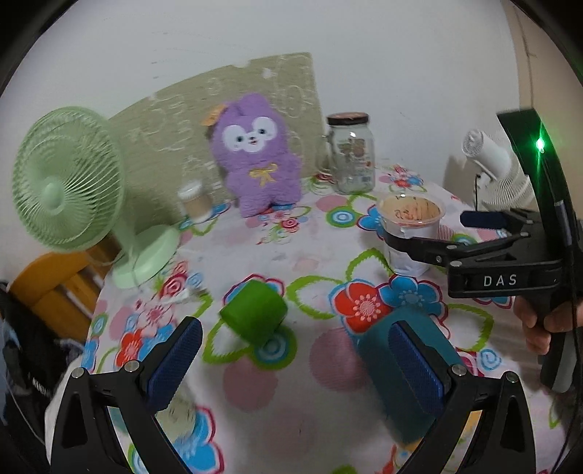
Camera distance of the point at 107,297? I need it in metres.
0.31
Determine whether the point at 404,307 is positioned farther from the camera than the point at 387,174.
no
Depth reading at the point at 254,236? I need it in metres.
0.34
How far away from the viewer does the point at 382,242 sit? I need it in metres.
0.28
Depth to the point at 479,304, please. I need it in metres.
0.18
